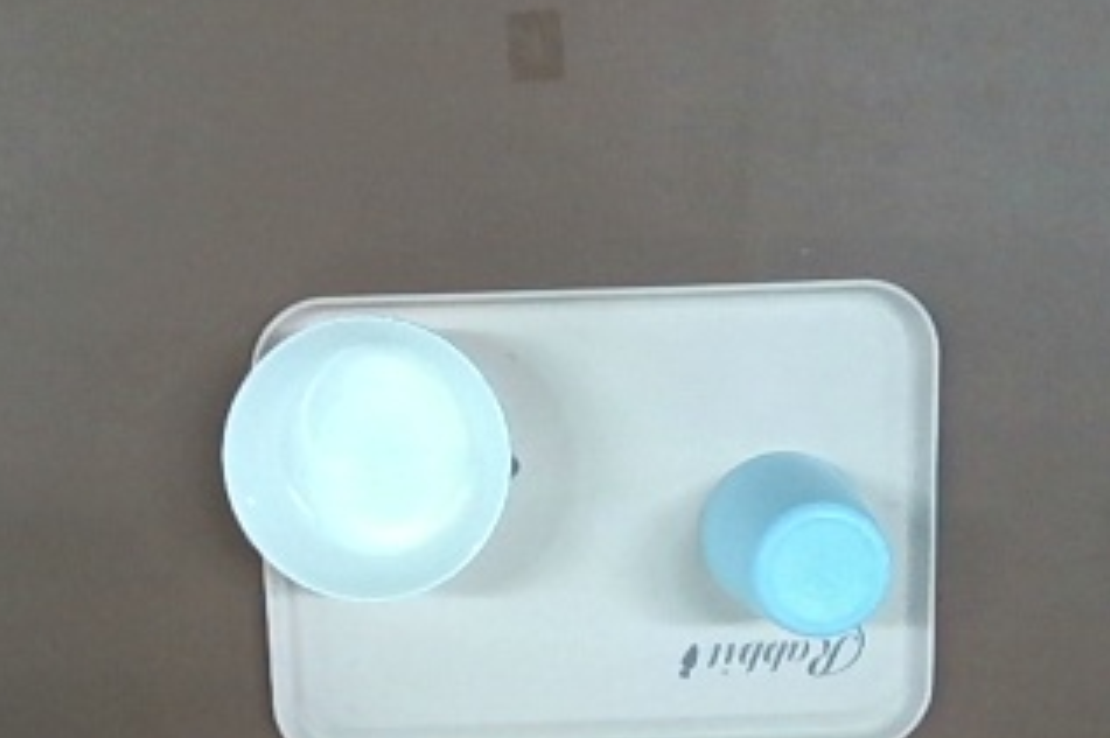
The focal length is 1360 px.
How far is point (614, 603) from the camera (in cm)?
62.7
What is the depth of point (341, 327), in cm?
56.4
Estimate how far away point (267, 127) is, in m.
0.592
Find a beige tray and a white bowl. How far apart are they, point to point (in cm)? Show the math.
Beige tray: pixel (590, 701), depth ≈ 63.4 cm
White bowl: pixel (369, 459), depth ≈ 59.7 cm
Offset in the image plane ≈ 14.9 cm
Depth offset = 63.4 - 59.7 = 3.7 cm
Distance = √(offset in the image plane² + depth offset²) = √(14.9² + 3.7²) = 15.4 cm
